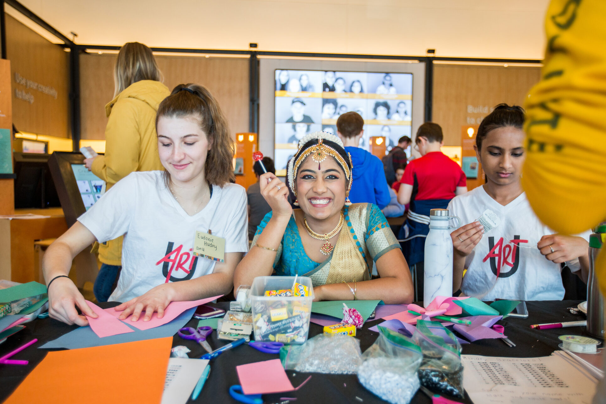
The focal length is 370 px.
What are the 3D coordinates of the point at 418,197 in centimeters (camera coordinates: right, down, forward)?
(104, -4, 332)

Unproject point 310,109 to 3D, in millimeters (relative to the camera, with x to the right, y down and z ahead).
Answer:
(130, -1634, 6457)

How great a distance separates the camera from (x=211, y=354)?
2.54 ft

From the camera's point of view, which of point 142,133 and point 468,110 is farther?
point 468,110

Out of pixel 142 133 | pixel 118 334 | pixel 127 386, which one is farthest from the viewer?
pixel 142 133

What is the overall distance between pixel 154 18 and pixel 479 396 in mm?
7184

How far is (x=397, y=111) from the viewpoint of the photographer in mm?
6582

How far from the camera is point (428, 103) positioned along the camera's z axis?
6.71 m

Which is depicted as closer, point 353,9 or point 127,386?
point 127,386

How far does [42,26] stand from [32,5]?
0.91ft

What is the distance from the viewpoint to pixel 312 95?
21.2 ft

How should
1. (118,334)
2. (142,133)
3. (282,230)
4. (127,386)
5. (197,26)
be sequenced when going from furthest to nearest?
(197,26), (142,133), (282,230), (118,334), (127,386)

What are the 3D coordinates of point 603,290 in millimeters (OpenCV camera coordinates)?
(333, 98, 406)

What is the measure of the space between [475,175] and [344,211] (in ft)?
19.2

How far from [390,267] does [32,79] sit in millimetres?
6299

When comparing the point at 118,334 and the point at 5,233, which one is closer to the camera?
the point at 118,334

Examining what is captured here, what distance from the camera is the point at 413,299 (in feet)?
4.18

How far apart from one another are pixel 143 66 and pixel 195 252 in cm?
140

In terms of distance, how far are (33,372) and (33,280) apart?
2.28 meters

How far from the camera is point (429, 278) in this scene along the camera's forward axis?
1097 millimetres

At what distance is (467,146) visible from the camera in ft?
17.5

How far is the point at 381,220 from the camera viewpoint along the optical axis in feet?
4.96

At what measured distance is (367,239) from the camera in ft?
4.94
